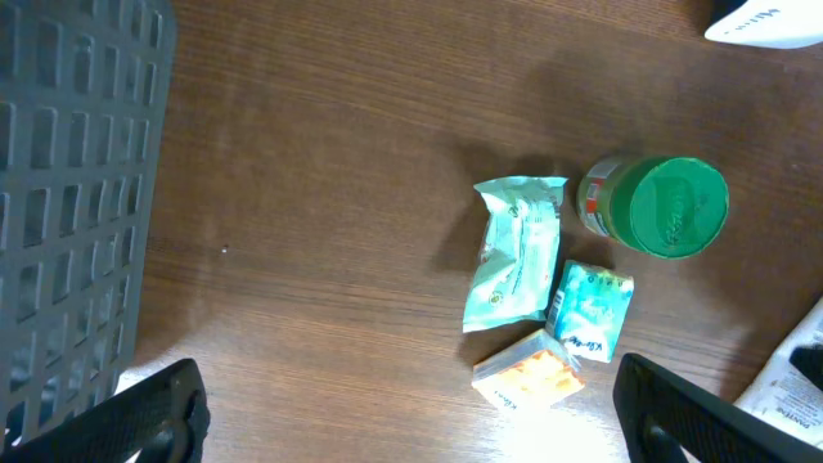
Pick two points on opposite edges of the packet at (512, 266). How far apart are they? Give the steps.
Real size ≈ 11.2 cm
Edges: (508, 323), (520, 177)
Apparent size = √((520 - 508)² + (323 - 177)²) = 146 px
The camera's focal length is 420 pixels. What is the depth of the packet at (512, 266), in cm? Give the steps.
Distance = focal length × real size / apparent size = 420 × 11.2 / 146 = 32.2 cm
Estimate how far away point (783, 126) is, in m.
0.345
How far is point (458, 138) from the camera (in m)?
0.335
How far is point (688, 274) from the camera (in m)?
0.364
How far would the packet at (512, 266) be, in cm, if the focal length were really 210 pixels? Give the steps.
Distance = focal length × real size / apparent size = 210 × 11.2 / 146 = 16.1 cm
